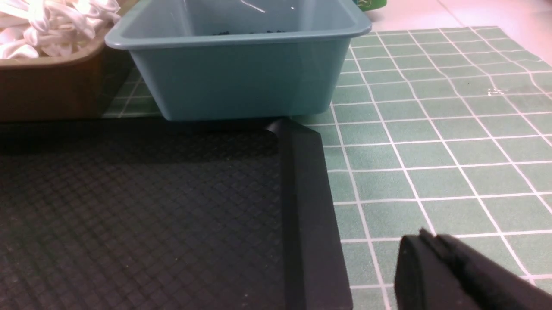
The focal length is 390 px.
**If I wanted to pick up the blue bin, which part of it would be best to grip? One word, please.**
Rim

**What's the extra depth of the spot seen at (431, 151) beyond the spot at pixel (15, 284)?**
Just about 4.3 inches.

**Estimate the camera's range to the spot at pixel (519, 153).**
That's 14.5 inches.

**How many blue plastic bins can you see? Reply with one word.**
One

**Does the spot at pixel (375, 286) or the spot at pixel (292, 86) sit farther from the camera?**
Probably the spot at pixel (292, 86).

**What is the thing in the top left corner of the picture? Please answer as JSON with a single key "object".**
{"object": "brown container holding bundled white cords or fabric"}

